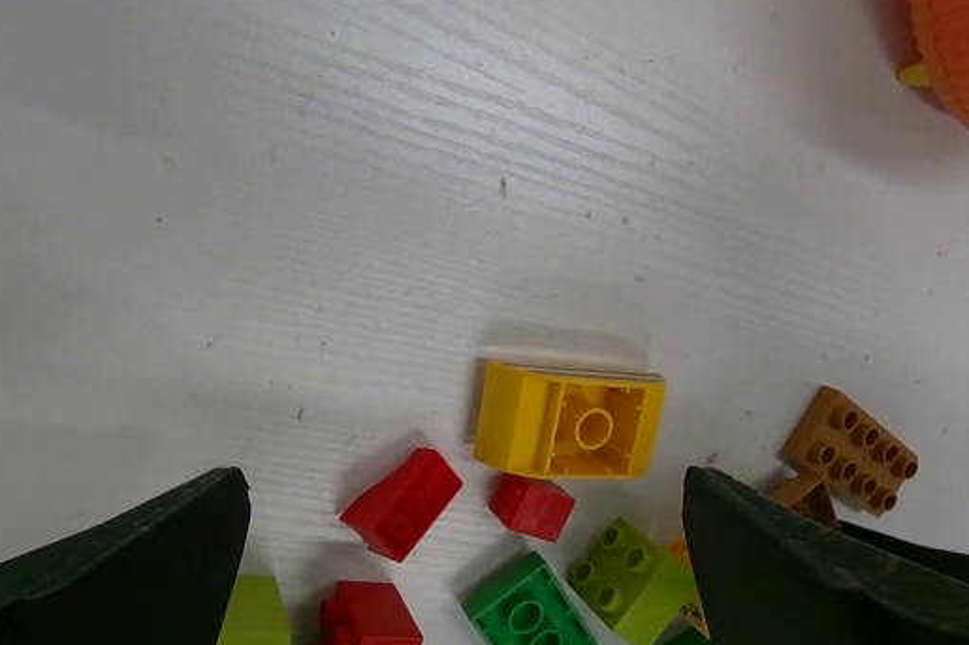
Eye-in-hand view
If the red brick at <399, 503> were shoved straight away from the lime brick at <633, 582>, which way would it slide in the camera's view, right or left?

Left.

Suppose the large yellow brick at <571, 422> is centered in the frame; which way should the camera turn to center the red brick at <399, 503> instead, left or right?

Left.

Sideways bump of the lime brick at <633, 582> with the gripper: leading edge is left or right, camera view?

Right.

